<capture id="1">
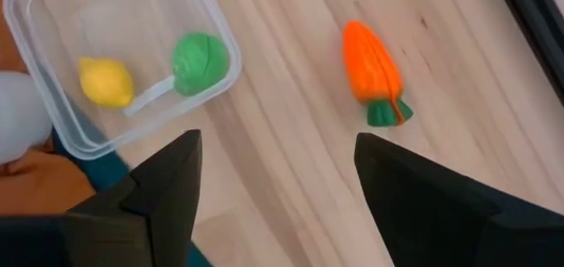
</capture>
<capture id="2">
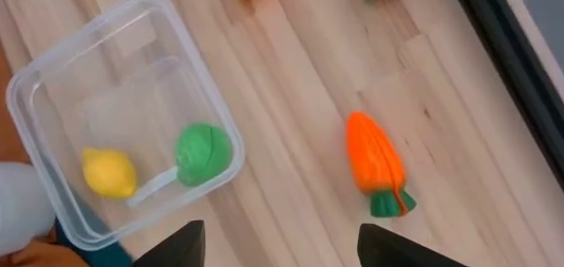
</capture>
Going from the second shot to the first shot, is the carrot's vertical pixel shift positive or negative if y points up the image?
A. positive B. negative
A

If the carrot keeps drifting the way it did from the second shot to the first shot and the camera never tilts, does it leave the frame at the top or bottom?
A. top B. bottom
A

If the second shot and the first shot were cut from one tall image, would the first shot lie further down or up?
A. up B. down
B

